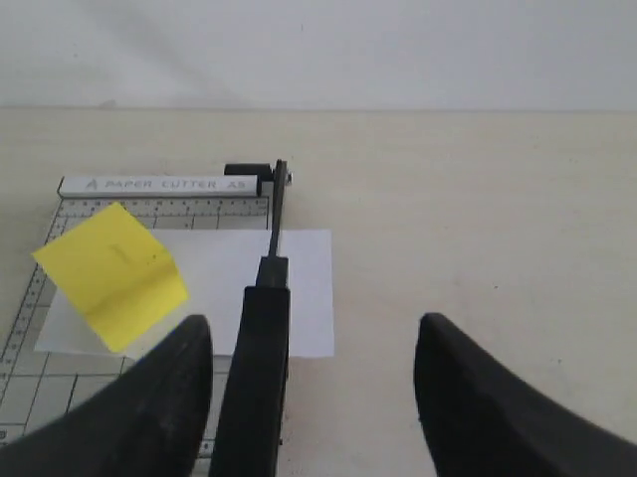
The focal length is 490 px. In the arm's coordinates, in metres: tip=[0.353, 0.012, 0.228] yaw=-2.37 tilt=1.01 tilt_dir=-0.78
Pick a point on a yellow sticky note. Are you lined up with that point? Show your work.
Yellow sticky note: pixel (115, 274)
Going straight down, the gripper lands: below the image
Offset right in the image ≈ -0.122 m
Offset up in the image ≈ 0.108 m
Image right, in the arm's axes = (cos(yaw), sin(yaw)) = (cos(-2.37), sin(-2.37)) = (-0.717, -0.697)
Image up, in the arm's axes = (-sin(yaw), cos(yaw)) = (0.697, -0.717)
Move = offset right × image right + offset up × image up = -0.122 × (-0.717, -0.697) + 0.108 × (0.697, -0.717) = (0.163, 0.008) m
Goal = tip + move = (0.353, 0.012) + (0.163, 0.008) = (0.516, 0.020) m
Distance to move = √(0.163² + 0.008²) = 0.163 m
Lined up (within 0.02 m)? 0.163 ≥ 0.02, so no
